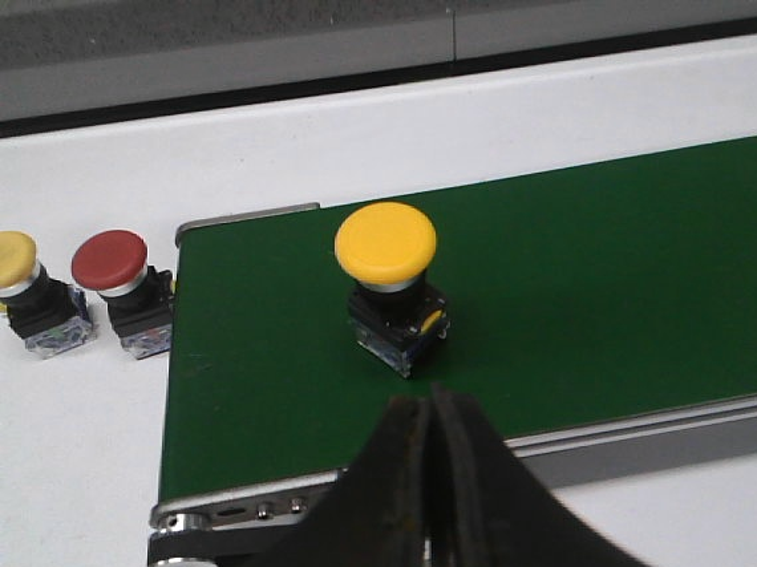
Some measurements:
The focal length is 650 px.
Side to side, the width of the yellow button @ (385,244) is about 1.5 inches.
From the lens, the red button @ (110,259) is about 13.2 inches away.
